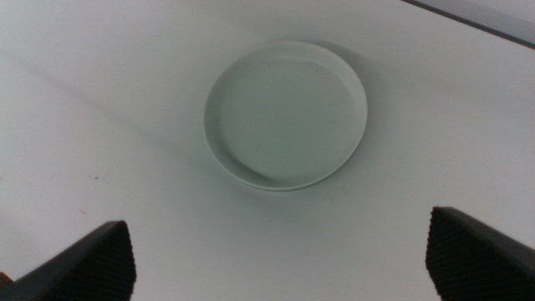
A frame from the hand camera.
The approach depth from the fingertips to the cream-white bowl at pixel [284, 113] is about 33.2cm.
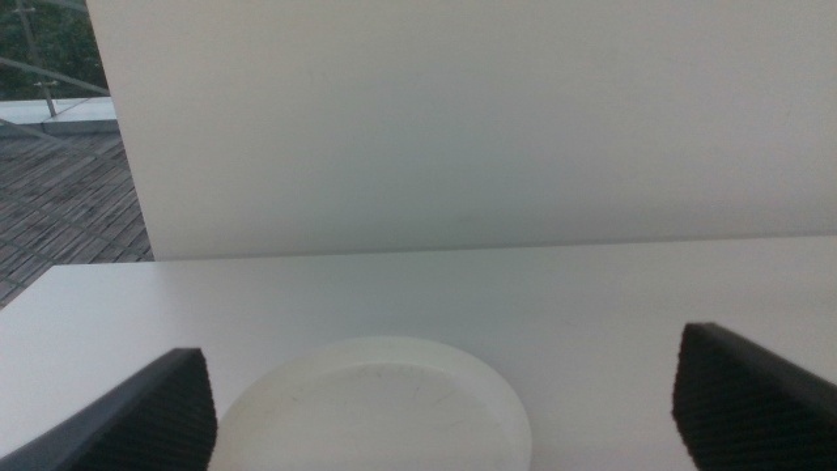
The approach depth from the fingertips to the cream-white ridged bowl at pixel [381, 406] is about 21.7cm.
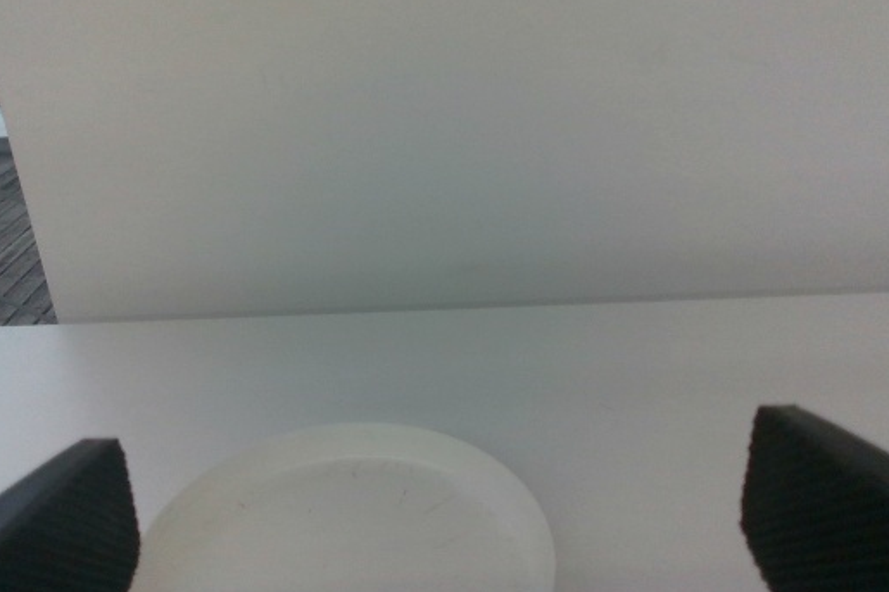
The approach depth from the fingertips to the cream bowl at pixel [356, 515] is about 21.7cm.
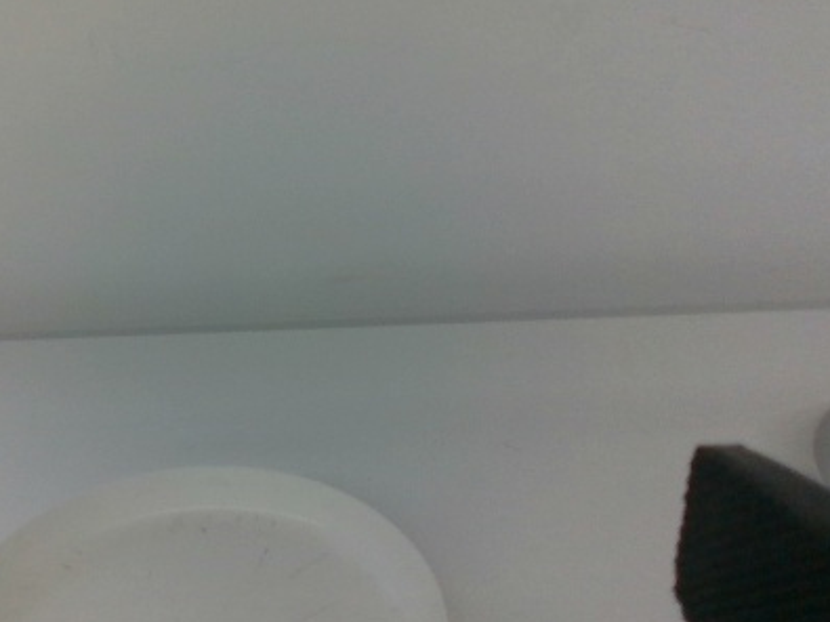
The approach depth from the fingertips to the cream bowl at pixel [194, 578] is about 21.8cm.
